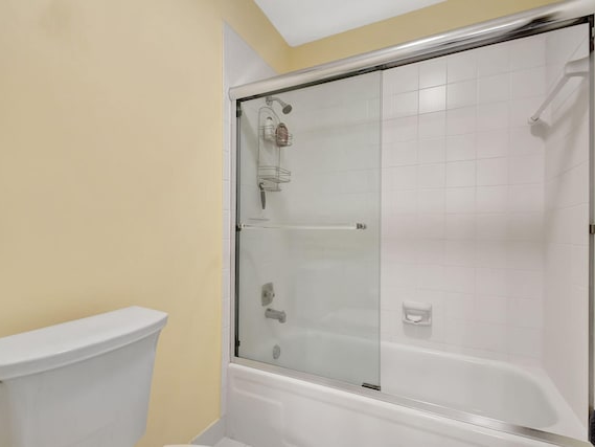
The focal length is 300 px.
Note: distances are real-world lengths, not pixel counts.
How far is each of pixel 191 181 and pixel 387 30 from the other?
162 centimetres

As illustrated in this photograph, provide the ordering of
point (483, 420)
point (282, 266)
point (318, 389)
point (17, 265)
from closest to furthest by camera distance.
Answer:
point (17, 265) < point (483, 420) < point (318, 389) < point (282, 266)

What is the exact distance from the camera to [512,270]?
5.45 ft

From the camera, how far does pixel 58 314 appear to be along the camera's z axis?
2.81 feet

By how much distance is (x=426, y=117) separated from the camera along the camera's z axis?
186 centimetres

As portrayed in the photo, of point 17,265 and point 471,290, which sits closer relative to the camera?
point 17,265

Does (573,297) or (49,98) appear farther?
(573,297)

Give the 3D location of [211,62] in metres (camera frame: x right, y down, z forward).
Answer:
(-0.41, -0.78, 1.42)

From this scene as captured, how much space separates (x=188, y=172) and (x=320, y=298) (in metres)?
0.87

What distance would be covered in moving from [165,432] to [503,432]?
1.27m

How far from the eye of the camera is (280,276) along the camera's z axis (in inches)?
63.2

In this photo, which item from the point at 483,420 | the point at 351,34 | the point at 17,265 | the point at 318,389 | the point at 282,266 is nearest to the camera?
the point at 17,265

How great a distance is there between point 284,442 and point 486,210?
163 cm

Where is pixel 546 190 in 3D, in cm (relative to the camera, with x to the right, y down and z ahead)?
(132, -18, 157)

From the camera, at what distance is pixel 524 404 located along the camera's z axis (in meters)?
1.50

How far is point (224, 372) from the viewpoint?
151 centimetres

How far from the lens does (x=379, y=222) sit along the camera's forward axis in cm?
137

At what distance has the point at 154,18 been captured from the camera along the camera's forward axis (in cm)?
113

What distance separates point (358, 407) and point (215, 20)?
1898 mm

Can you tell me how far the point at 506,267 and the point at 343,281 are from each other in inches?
39.0

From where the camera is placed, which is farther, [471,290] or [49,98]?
[471,290]

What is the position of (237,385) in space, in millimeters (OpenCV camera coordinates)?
(-305, 829, 1509)

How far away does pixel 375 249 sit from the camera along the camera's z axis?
1.37 m
